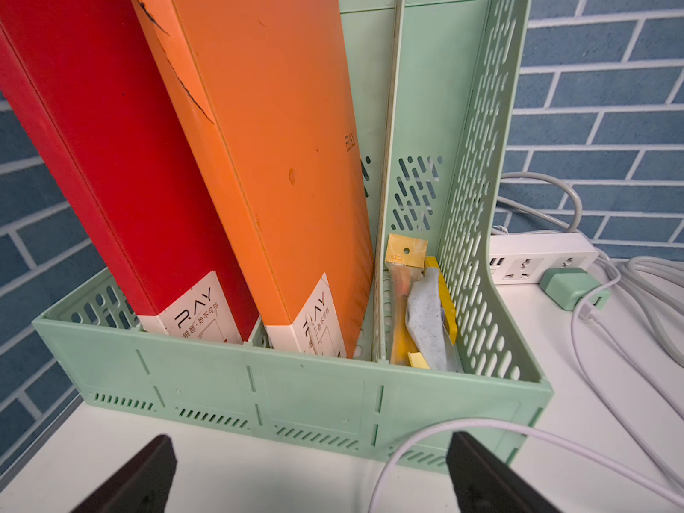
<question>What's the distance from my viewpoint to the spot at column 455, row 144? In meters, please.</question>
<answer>0.342 meters</answer>
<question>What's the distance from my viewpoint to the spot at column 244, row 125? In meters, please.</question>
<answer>0.139 meters</answer>
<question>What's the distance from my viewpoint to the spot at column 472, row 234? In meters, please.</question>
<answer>0.275 meters</answer>
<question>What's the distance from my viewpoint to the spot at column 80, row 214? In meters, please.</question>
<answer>0.143 meters</answer>
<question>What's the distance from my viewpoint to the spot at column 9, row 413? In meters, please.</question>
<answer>0.209 meters</answer>
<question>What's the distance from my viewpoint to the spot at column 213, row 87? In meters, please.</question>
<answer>0.123 meters</answer>
